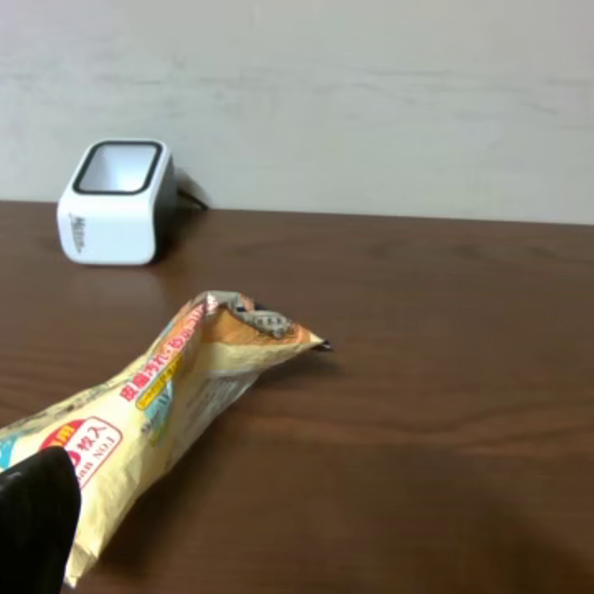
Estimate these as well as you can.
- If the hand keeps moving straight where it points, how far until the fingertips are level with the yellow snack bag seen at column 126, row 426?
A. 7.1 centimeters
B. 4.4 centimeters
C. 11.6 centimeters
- C. 11.6 centimeters
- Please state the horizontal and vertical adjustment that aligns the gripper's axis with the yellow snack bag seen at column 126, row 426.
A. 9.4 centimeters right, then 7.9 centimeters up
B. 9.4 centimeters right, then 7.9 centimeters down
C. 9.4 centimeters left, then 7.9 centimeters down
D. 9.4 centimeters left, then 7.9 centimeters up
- C. 9.4 centimeters left, then 7.9 centimeters down
